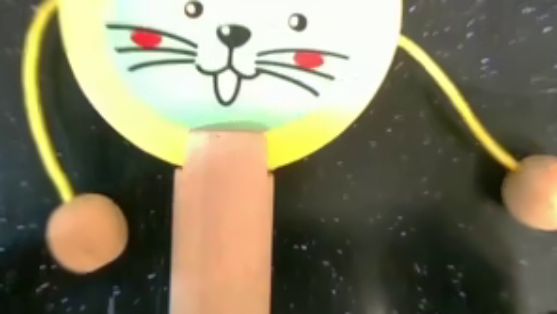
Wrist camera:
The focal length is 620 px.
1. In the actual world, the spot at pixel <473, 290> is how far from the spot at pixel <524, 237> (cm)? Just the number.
1.3
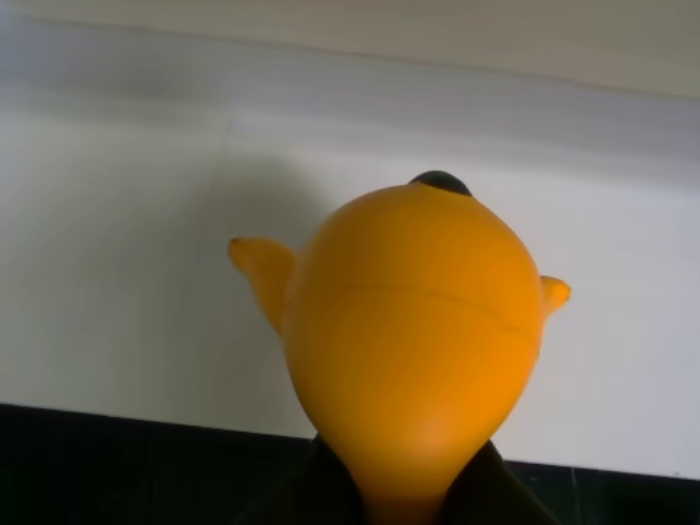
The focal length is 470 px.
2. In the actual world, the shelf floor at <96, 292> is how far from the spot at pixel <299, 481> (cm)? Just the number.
18.3
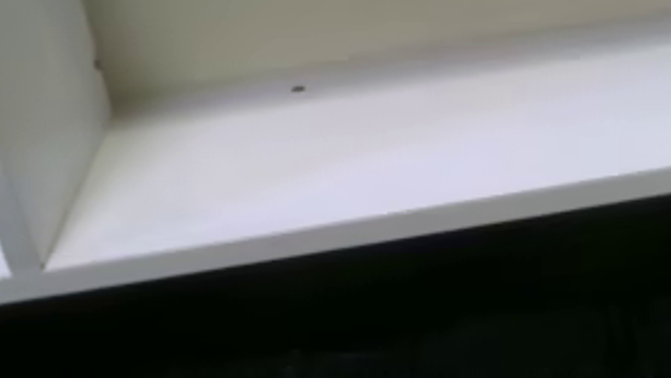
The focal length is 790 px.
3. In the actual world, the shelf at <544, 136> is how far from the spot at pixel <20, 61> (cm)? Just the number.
22.2
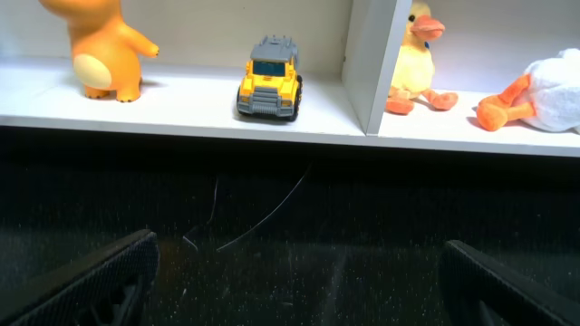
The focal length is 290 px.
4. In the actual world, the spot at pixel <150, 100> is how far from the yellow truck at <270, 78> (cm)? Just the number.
15.0
